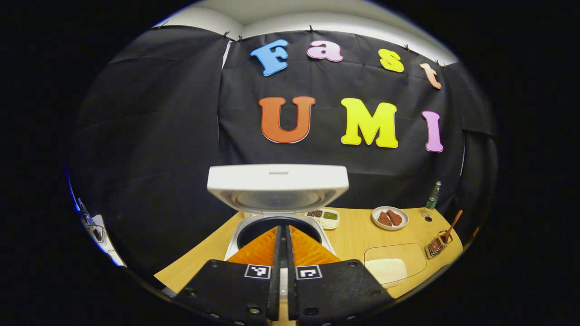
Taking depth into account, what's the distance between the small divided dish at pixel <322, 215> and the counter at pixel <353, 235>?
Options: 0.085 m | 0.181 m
0.181 m
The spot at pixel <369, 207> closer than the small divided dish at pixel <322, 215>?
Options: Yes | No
No
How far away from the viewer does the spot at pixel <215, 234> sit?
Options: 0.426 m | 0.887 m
0.426 m
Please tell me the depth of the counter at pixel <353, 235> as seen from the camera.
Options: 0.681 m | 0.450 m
0.450 m
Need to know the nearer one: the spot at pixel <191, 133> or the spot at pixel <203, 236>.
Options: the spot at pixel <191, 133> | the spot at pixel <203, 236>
the spot at pixel <191, 133>
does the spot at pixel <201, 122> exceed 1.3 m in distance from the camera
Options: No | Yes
No
